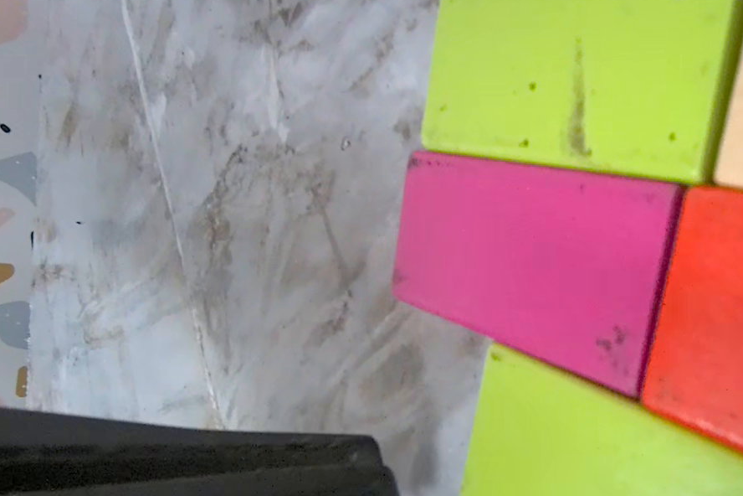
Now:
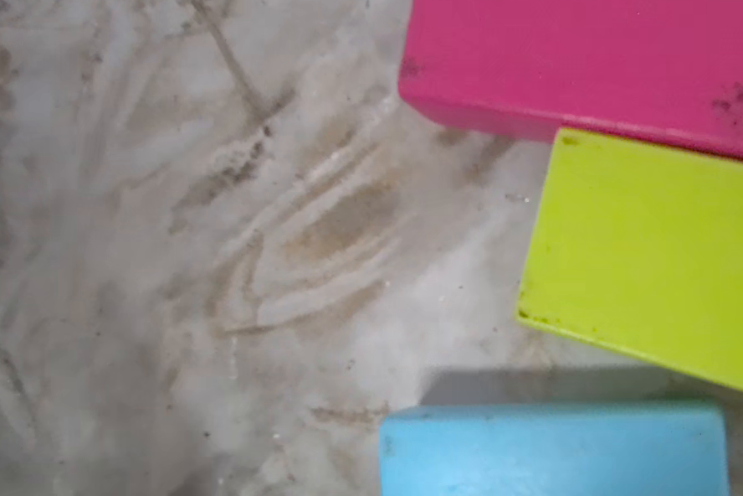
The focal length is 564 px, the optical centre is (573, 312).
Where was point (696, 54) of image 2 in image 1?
[587, 287]
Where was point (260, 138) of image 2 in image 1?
[346, 299]
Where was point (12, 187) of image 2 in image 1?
[231, 318]
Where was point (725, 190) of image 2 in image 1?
[611, 425]
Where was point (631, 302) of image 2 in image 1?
out of view
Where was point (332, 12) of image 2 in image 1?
[385, 200]
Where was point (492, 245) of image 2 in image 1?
hidden
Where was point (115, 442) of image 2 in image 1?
out of view
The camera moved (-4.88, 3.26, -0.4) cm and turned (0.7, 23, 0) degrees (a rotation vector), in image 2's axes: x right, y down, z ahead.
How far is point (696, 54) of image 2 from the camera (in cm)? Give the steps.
Same point in image 1: (587, 287)
Lens distortion: small, but non-square pixels can throw off triangulation
Depth ≈ 8.2 cm
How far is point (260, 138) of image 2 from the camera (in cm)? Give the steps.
Same point in image 1: (346, 299)
Lens distortion: small, but non-square pixels can throw off triangulation
Depth ≈ 11.9 cm
